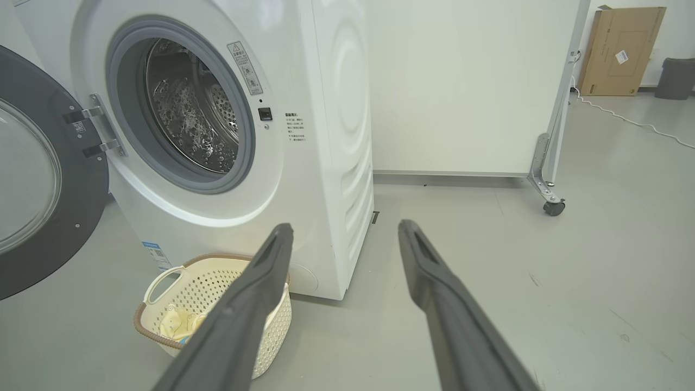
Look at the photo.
front-most of the spot at pixel (215, 317), the spot at pixel (98, 258) = spot at pixel (215, 317)
Euclidean the spot at pixel (465, 212)–the spot at pixel (328, 158) (cm) = 67.3
depth reading for the spot at pixel (328, 158) (cm) = 49.8
the spot at pixel (190, 295) distance from viewpoint (cm) = 64.6
depth reading for the spot at pixel (465, 212) (cm) = 97.1
the spot at pixel (130, 317)-the spot at pixel (601, 68) closer to camera = spot at pixel (130, 317)
the spot at pixel (190, 295) → the spot at pixel (601, 68) length (cm) = 341.9
